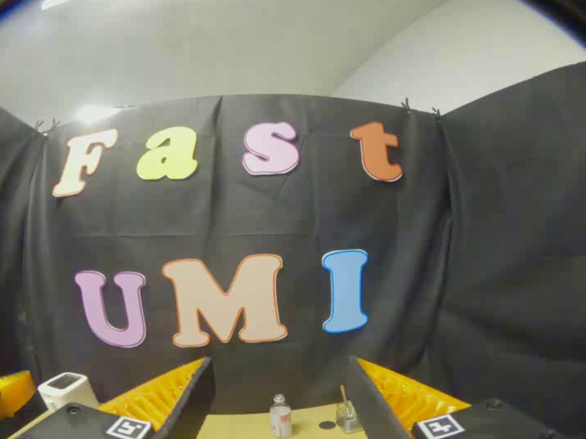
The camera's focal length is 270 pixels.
Q1. What distance separates pixel 479,222 from the camera? Round it.
A1. about 82 cm

Q2. Work out how far pixel 430,381 is from the camera's viewpoint. Round it.
A2. about 75 cm

Q3. Which is the far one, pixel 220,370 or the small bottle seen at 278,415?
A3. pixel 220,370

Q4. For this image, determine the depth of pixel 143,167. Round it.
A4. about 76 cm

Q5. What is the depth value of pixel 228,246? Round it.
A5. about 79 cm

